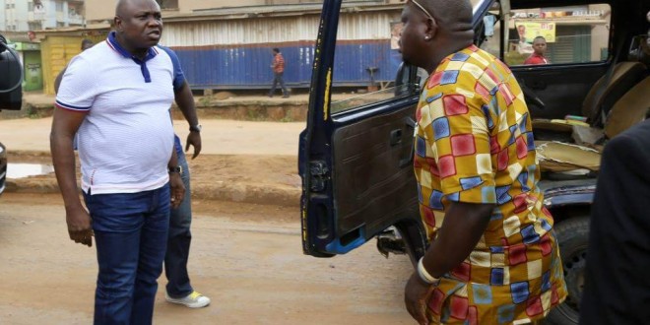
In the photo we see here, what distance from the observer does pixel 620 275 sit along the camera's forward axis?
3.76 feet

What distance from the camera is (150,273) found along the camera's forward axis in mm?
3463

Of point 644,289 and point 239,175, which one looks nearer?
point 644,289

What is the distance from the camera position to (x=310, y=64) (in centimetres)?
2289

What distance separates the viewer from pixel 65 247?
6070mm

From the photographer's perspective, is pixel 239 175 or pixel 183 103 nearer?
pixel 183 103

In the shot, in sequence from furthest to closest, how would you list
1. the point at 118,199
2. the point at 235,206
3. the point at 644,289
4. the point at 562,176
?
the point at 235,206
the point at 562,176
the point at 118,199
the point at 644,289

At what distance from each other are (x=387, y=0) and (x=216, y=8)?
8420mm

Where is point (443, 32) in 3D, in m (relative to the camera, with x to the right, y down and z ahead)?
(0.35, -0.38, 2.15)

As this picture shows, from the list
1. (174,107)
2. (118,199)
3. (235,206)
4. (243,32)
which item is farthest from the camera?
(243,32)

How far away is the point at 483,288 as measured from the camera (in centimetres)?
221

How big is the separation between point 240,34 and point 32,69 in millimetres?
12723

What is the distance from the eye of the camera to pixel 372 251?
18.9 ft

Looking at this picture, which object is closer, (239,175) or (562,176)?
(562,176)

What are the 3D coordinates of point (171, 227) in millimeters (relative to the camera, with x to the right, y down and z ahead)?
(-918, 387, 4410)

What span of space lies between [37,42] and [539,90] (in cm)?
3223

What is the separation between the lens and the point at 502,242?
2189mm

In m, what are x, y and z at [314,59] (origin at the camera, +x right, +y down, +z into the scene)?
(-0.04, -0.42, 3.00)

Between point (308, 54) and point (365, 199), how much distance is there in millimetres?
20056

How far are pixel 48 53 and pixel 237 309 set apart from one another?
82.5ft

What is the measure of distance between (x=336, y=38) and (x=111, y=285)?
144 centimetres

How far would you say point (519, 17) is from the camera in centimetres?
732

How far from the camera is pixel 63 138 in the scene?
3066mm
